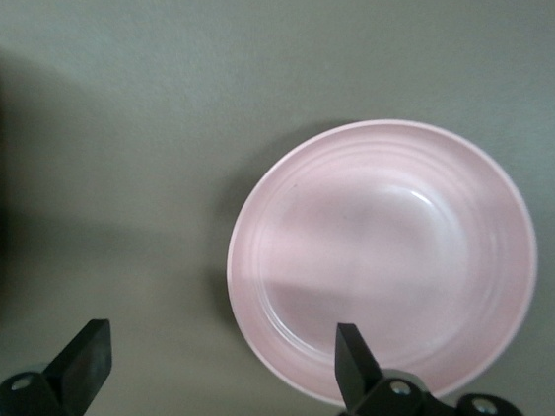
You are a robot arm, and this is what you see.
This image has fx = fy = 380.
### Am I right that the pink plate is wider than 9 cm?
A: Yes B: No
A: Yes

